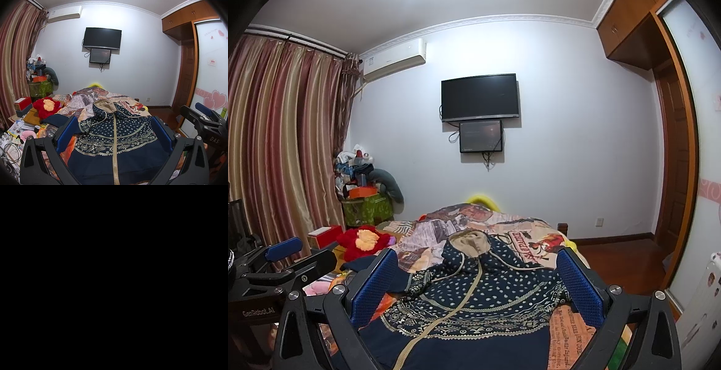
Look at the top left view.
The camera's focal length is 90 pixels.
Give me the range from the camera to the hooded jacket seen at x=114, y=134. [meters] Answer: 0.46
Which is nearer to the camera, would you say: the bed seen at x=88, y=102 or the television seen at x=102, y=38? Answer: bed
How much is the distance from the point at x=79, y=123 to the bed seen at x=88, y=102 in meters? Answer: 0.32
